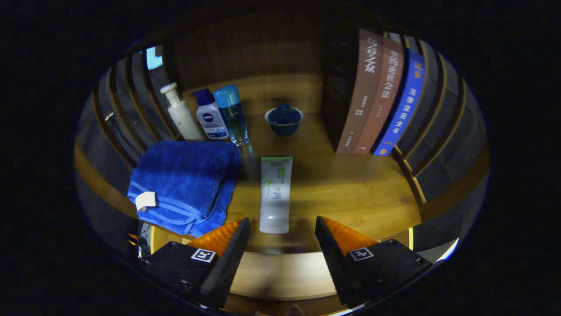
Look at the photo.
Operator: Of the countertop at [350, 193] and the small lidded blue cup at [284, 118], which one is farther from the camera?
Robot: The small lidded blue cup.
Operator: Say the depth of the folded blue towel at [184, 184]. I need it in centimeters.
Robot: 15.2 cm.
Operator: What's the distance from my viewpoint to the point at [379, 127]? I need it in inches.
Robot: 7.7 in.
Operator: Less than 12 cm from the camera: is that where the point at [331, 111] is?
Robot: No.
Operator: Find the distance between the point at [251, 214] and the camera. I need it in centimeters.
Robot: 18.7 cm.
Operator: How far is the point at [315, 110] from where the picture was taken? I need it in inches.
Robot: 13.5 in.
